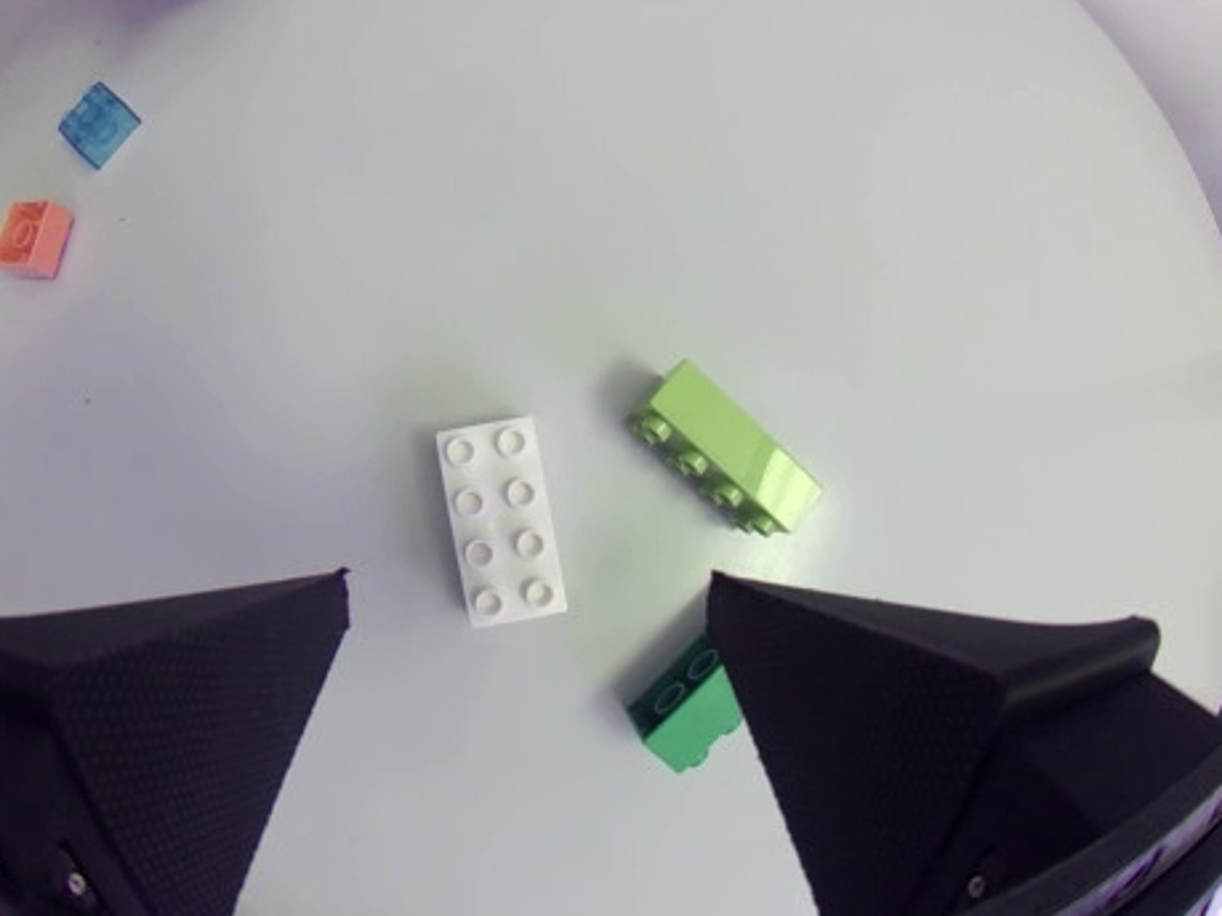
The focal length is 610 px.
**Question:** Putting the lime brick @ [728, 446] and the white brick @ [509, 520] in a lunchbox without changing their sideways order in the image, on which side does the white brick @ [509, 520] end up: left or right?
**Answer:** left

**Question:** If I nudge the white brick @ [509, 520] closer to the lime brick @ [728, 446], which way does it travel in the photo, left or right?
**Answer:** right

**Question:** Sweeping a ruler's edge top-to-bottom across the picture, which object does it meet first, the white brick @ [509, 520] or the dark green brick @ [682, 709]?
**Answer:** the white brick

